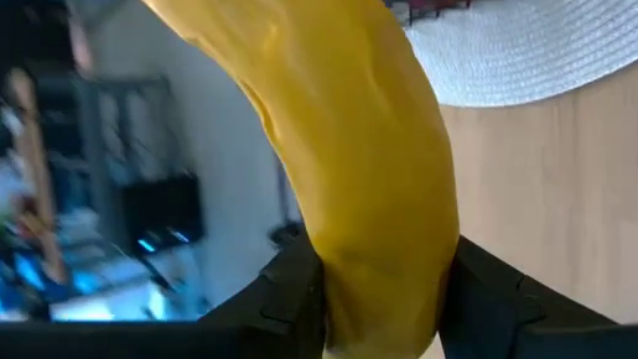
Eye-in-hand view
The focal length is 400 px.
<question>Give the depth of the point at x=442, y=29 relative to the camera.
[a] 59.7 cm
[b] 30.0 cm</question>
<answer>[b] 30.0 cm</answer>
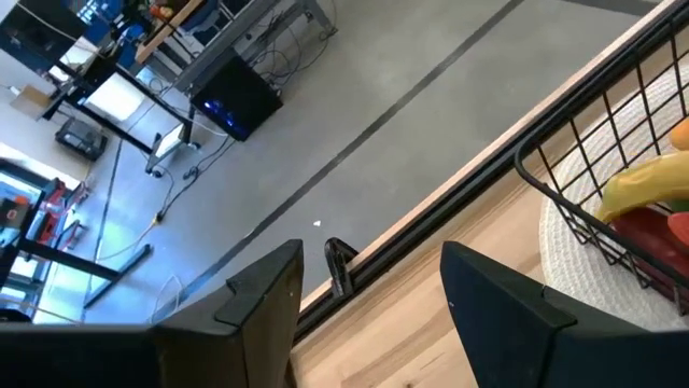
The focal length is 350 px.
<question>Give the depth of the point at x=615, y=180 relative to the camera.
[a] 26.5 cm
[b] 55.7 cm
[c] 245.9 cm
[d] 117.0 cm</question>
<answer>[a] 26.5 cm</answer>
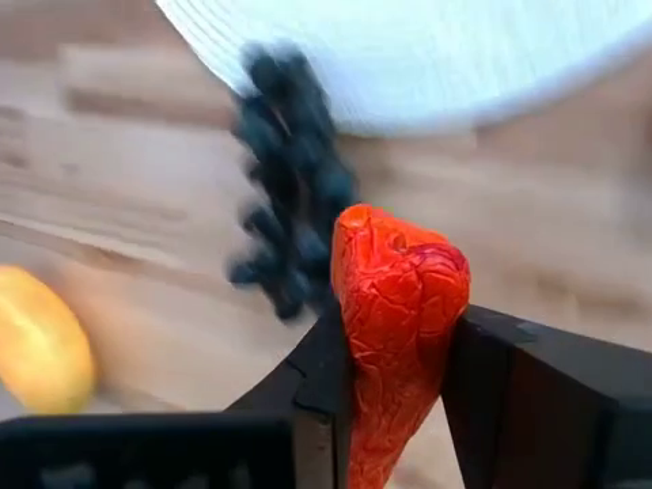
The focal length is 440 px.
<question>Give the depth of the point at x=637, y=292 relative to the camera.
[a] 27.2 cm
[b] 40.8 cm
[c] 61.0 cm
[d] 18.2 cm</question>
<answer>[d] 18.2 cm</answer>
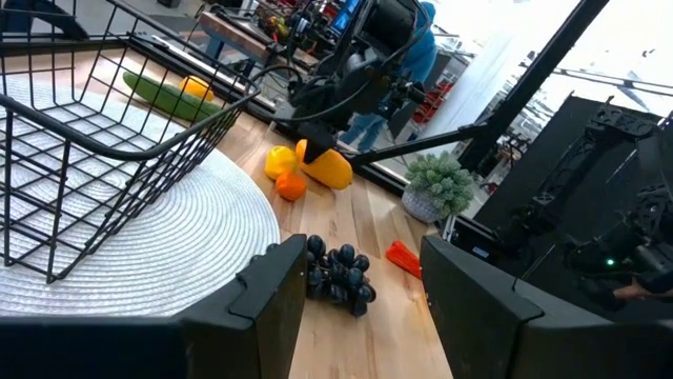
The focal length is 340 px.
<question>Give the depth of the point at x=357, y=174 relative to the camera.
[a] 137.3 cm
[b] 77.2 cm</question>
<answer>[b] 77.2 cm</answer>
